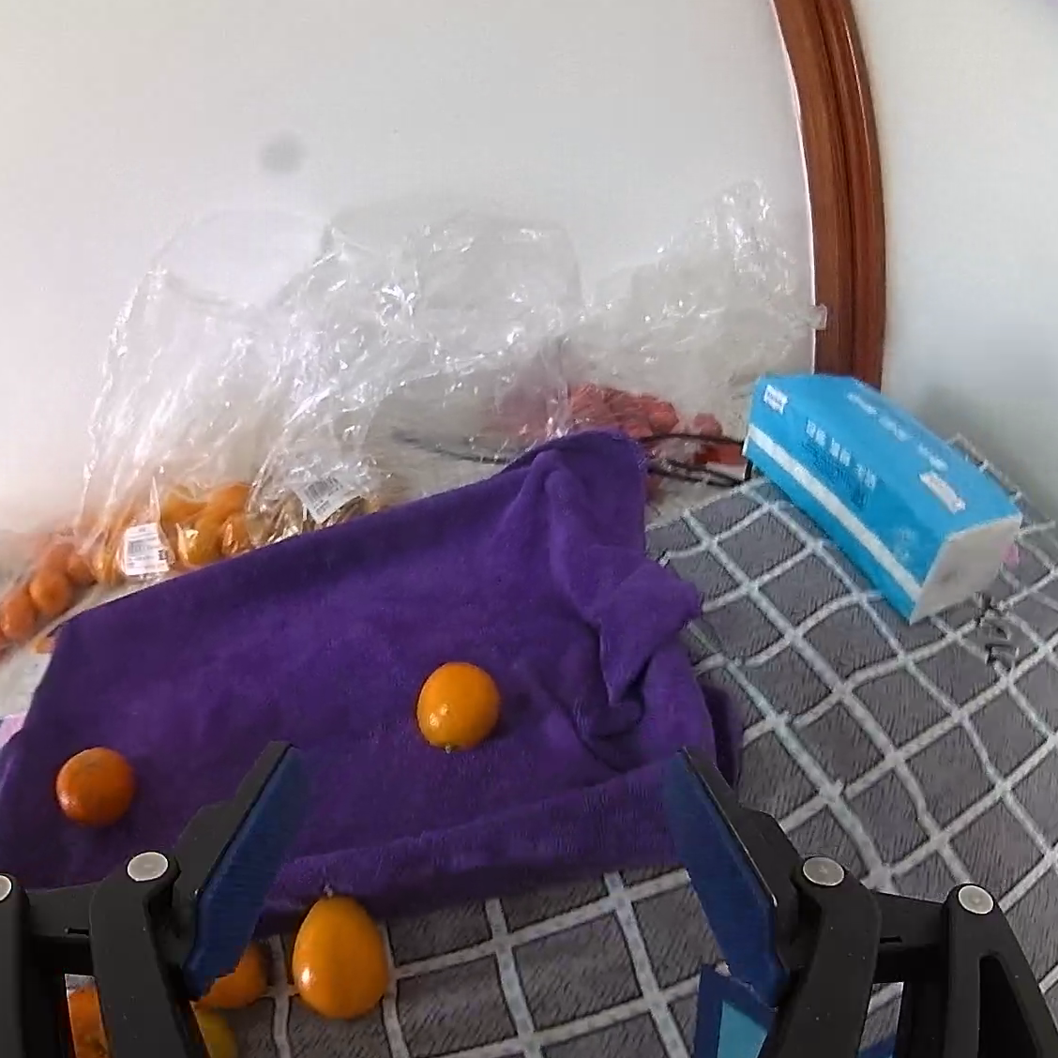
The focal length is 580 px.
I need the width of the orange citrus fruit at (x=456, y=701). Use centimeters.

3.2 centimeters.

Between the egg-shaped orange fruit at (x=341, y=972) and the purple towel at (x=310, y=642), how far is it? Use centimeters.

18.3 centimeters.

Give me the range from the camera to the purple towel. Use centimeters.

29.9 centimeters.

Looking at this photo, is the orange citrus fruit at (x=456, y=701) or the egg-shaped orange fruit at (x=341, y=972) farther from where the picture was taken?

The orange citrus fruit.

